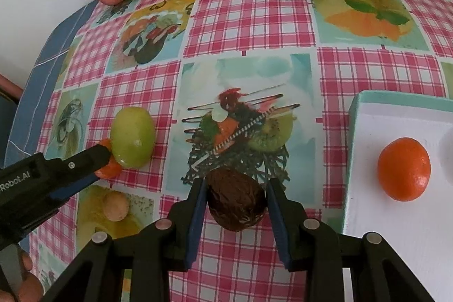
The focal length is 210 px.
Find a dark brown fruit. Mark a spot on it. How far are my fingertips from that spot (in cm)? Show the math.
Where the fingertips would meet: pixel (236, 188), depth: about 12.9 cm
Dark brown fruit: pixel (236, 203), depth: about 10.7 cm
Ahead = object depth - fingertip depth = 10.7 - 12.9 = -2.2 cm
Right of the fingertips: about 0.0 cm
Down from the fingertips: about 0.2 cm
Total distance = sqrt(ahead^2 + right^2 + down^2) = sqrt((-2.2)^2 + 0.0^2 + 0.2^2) = 2.2 cm
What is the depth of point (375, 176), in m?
0.119
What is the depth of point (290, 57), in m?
0.161
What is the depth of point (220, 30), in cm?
19.1
